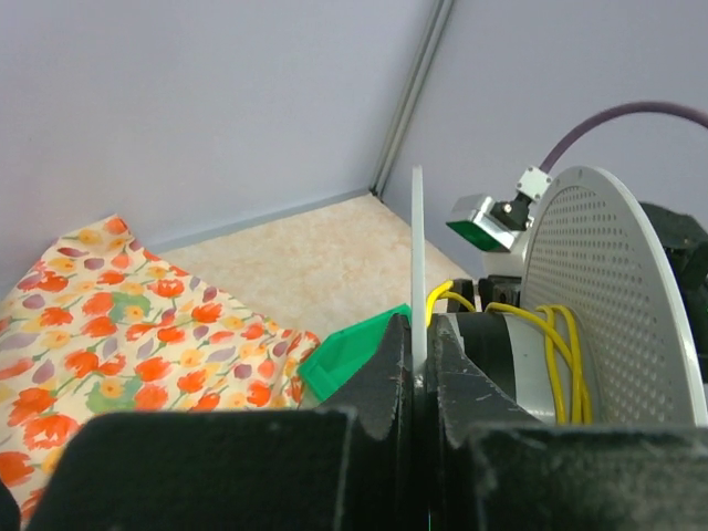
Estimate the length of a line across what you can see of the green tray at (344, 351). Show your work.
Actual size ~ 15.1 cm
Opposite edges: (308, 387), (385, 312)
Size in pixels = sqrt((385 - 308)**2 + (387 - 312)**2) = 107 px
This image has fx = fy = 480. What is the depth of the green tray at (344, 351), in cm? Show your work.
Depth = focal length * actual size / size in pixels = 480 * 15.1 / 107 = 67.7 cm
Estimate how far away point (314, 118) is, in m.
0.855
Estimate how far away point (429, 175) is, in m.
1.037
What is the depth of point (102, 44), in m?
0.532
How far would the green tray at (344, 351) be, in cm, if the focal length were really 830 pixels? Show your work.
Depth = focal length * actual size / size in pixels = 830 * 15.1 / 107 = 117.1 cm
